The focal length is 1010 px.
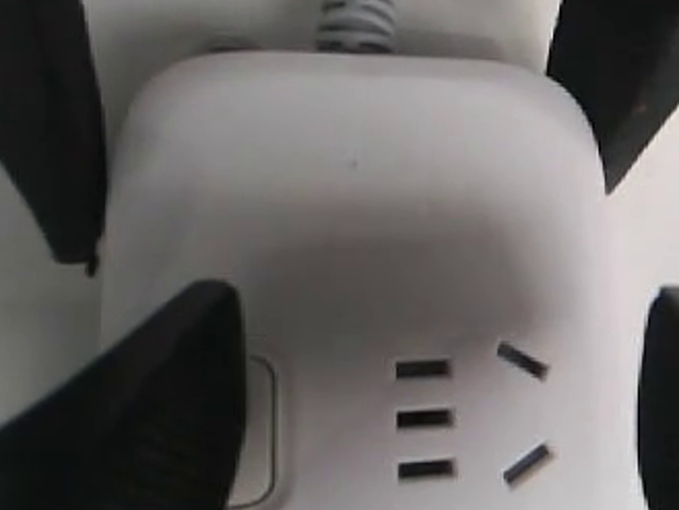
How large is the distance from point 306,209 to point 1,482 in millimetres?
66

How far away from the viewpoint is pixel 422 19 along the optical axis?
17.3 centimetres

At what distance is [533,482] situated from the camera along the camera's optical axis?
13.9cm

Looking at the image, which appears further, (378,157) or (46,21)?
(378,157)

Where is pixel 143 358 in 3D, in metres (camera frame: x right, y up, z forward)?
(-0.018, -0.009, 0.099)

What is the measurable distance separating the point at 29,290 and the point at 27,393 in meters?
0.01

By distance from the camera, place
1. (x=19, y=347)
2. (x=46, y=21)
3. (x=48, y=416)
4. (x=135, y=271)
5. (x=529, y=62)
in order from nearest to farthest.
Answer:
(x=48, y=416)
(x=46, y=21)
(x=135, y=271)
(x=19, y=347)
(x=529, y=62)

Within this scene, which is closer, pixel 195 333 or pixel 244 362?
pixel 195 333

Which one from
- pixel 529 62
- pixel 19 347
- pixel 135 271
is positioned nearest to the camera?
pixel 135 271

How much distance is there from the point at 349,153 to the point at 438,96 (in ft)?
0.05

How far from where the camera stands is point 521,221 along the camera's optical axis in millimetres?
142

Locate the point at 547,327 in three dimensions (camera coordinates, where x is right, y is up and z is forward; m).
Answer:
(0.029, -0.010, 0.141)

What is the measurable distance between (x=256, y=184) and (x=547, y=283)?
0.140ft

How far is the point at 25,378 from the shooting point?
0.506 feet

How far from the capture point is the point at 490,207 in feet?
0.46

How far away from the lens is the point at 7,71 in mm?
113

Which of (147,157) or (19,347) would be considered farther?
(19,347)

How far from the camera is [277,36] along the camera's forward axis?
166mm

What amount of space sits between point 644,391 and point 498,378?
2.6cm

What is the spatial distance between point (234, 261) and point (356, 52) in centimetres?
3.8

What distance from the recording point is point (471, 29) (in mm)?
175

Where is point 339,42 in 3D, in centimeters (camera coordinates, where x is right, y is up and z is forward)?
(0.0, 3.2, 15.1)

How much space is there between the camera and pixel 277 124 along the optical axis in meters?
0.14
